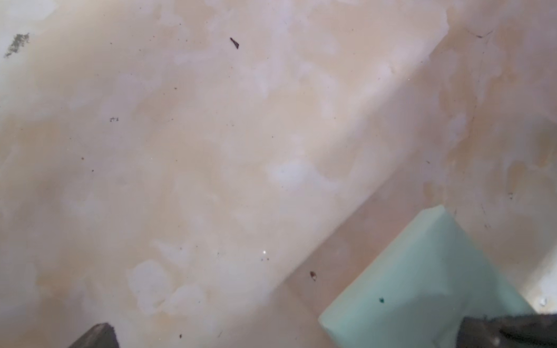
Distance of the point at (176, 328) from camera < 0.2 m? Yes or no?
yes

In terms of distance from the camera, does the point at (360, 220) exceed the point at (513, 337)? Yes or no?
yes

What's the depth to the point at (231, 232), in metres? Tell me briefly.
0.14 m from the camera.

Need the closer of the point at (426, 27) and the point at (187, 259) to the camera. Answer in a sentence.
The point at (187, 259) is closer.

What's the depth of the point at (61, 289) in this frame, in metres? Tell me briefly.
Roughly 0.13 m.

